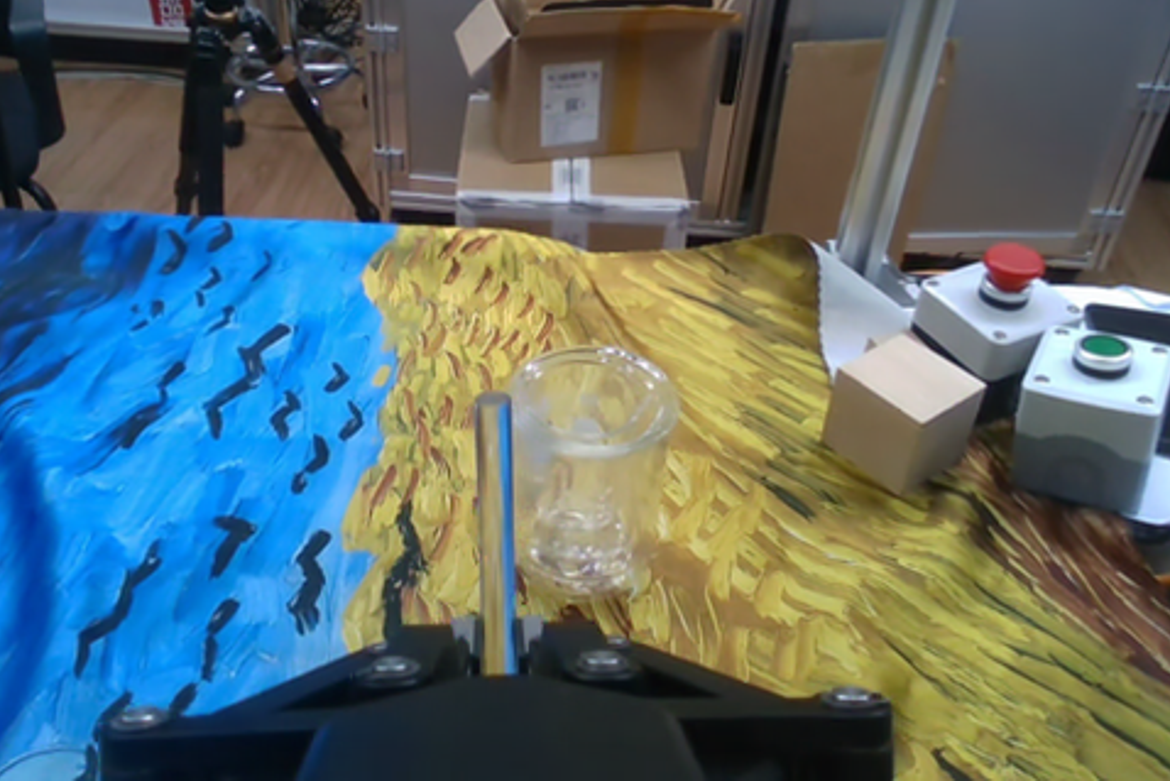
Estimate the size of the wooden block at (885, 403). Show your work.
True size ≈ 9.0 cm
Edges: (838, 371), (962, 454)
Size in the image = √((962 − 838)² + (454 − 371)²) = 149 px
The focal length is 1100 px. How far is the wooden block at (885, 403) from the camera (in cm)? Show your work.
Distance from the camera = focal length × true size / size in the image = 1100 × 9.0 / 149 = 66.4 cm
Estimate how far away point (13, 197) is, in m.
1.22
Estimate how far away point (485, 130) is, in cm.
198.1
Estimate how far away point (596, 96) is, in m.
1.85
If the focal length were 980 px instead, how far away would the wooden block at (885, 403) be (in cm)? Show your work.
Distance from the camera = focal length × true size / size in the image = 980 × 9.0 / 149 = 59.2 cm
